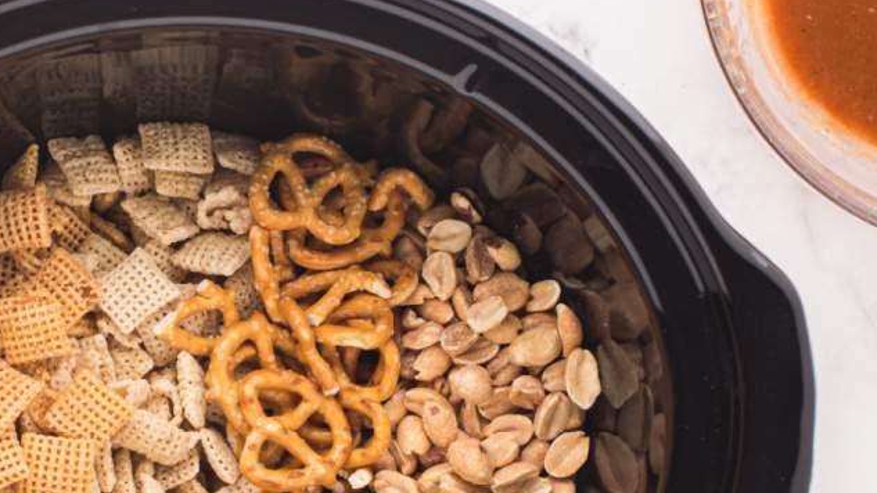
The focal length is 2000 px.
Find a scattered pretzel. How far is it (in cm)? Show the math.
Location: (288, 432)
Edges: (259, 370), (315, 486)
Size in the image = √((315 − 259)² + (486 − 370)²) = 129 px
Physical size ≈ 3.9 cm
Depth = focal length × physical size / size in the image = 2000 × 3.9 / 129 = 60.5 cm
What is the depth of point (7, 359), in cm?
59.8
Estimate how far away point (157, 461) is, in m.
0.612
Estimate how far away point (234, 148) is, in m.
0.611
